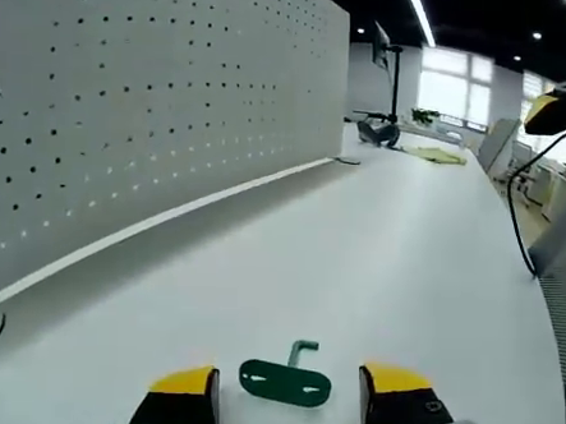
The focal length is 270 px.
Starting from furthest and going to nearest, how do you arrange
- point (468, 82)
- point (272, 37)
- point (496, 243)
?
point (468, 82), point (272, 37), point (496, 243)

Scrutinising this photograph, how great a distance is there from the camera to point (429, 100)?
4.686 metres

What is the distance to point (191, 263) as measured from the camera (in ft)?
0.720

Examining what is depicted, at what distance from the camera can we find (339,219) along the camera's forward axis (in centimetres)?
31.5

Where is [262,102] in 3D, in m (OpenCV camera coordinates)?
(-0.030, -0.163, 0.378)

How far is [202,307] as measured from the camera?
17.2 centimetres

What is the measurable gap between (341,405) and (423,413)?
0.220 ft

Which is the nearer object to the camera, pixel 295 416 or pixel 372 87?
pixel 295 416

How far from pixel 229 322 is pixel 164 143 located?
8.07 inches

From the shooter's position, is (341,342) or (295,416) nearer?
(295,416)

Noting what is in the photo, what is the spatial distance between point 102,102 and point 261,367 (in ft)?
0.826

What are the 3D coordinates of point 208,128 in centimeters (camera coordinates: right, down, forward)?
(-9.0, -10.5, 31.4)

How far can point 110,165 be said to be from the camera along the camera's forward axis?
22.3cm

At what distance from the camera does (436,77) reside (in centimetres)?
446.6

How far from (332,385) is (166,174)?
26.4 centimetres

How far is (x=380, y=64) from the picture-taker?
73.18 inches

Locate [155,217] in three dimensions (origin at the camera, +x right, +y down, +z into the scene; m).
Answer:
(-0.154, 0.004, 0.301)

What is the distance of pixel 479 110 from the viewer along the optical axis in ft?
13.719

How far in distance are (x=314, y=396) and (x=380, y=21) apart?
5.812 metres

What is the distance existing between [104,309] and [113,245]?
3.87 inches

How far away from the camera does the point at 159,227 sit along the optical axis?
10.91 inches

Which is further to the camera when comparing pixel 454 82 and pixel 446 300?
pixel 454 82

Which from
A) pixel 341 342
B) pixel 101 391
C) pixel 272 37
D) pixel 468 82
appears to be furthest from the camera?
pixel 468 82
